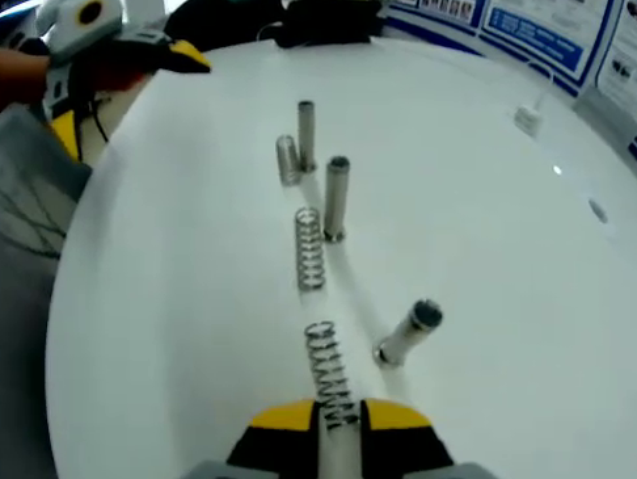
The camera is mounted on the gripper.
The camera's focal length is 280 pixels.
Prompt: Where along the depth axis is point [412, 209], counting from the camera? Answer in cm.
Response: Maybe 19.3 cm.

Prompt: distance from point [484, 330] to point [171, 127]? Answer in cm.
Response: 36.0 cm

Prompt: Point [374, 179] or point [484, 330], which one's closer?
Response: The closer one is point [484, 330].

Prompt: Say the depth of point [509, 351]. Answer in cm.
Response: Maybe 12.7 cm.

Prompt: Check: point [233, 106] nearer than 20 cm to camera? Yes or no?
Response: No

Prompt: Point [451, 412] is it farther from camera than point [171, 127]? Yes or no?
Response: No

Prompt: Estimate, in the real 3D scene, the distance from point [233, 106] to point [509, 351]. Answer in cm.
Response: My estimate is 35.7 cm.

